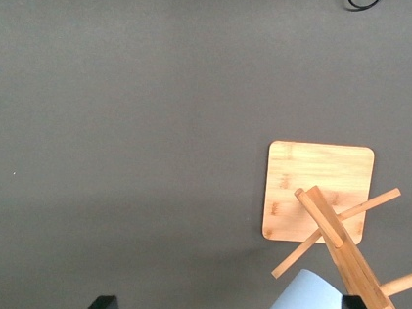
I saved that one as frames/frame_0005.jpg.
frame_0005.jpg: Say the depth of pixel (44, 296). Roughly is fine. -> Around 0.67m
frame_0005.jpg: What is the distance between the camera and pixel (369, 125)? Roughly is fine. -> Around 0.55m
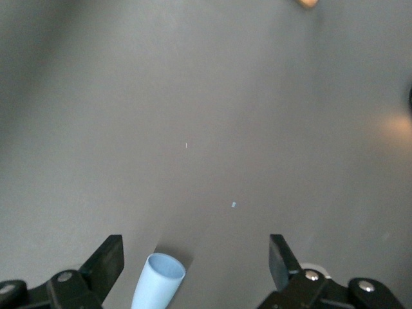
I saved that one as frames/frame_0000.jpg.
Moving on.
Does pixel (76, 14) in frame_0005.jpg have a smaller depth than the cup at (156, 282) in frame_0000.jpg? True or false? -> False
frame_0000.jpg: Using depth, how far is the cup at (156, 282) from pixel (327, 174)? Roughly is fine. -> Around 0.42m
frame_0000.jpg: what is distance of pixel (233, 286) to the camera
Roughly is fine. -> Around 0.53m
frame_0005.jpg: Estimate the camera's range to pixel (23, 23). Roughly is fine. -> Around 0.58m
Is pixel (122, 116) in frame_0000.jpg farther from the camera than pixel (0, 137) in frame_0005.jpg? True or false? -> False
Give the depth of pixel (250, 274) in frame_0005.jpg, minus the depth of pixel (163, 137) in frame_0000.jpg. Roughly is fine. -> 0.12m
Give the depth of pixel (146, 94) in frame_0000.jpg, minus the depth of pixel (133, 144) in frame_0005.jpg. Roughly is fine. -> -0.11m
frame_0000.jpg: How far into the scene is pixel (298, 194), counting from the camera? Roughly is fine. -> Around 0.55m
